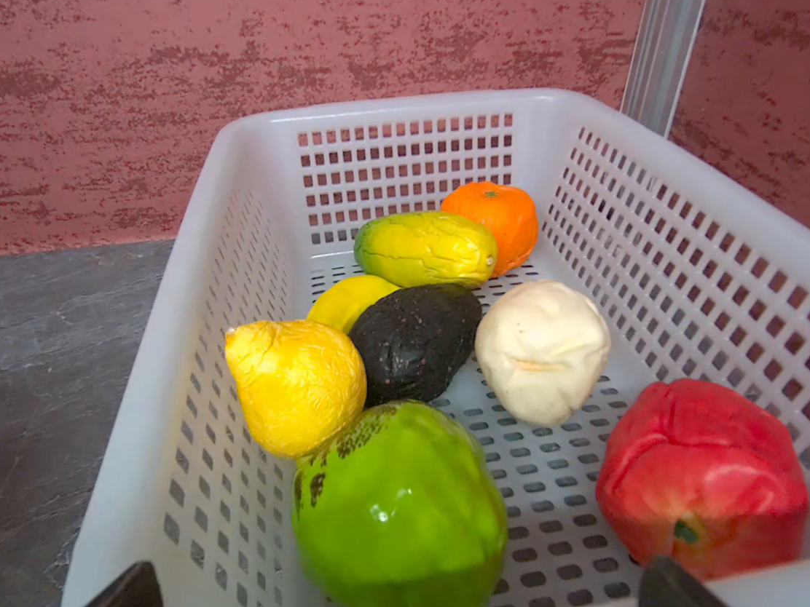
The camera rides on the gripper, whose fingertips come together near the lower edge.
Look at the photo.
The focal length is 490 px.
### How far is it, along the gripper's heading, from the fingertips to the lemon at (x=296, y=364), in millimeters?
Approx. 88 mm.

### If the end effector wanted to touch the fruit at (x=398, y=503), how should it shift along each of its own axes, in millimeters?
Right: 3 mm; down: 27 mm; forward: 46 mm.

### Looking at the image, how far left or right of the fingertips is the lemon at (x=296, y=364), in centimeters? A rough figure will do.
Left: 3 cm.

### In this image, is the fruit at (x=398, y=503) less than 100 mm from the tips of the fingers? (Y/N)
Y.

